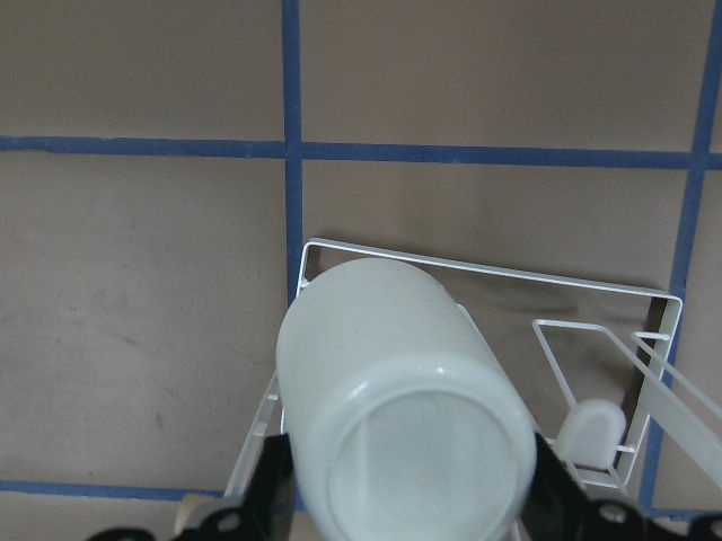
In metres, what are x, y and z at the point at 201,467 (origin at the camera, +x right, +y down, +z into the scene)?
(-0.112, 0.136, 0.362)

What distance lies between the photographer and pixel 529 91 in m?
0.297

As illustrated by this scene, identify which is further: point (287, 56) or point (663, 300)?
point (663, 300)

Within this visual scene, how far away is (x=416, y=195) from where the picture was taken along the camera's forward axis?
12.31 inches

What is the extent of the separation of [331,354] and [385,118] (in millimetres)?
203

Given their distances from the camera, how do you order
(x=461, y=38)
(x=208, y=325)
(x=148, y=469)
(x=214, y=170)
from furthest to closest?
(x=148, y=469)
(x=208, y=325)
(x=214, y=170)
(x=461, y=38)

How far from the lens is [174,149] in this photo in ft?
1.022

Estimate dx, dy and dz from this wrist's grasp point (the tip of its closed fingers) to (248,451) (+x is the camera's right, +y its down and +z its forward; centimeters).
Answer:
(-8.7, 6.2, 18.6)

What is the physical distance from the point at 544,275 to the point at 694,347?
0.109 meters

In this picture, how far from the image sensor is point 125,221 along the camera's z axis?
0.323 m

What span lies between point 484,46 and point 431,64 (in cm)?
3.1

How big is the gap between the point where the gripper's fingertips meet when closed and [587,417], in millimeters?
63

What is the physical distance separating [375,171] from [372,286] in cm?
16.9

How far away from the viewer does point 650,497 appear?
0.355 metres

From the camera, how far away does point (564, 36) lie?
289 millimetres

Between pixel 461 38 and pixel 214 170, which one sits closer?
pixel 461 38

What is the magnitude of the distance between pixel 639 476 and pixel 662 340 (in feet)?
0.330

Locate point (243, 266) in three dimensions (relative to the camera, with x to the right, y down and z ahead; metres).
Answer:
(-0.075, -0.003, 0.327)

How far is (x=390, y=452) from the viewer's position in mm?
121

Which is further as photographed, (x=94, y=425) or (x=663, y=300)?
(x=94, y=425)

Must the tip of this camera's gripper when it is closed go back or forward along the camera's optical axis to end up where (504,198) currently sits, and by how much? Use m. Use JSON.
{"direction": "forward", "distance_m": 0.151}

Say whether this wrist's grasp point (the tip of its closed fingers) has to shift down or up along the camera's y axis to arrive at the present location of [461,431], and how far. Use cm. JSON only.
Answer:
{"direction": "up", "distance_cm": 2.1}

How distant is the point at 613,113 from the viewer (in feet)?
0.977

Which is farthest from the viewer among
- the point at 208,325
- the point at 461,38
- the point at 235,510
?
the point at 208,325

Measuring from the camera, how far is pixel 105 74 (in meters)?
0.303

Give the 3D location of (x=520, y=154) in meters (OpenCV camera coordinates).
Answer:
(0.091, -0.067, 0.305)

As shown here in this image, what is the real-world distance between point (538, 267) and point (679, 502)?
0.196 meters
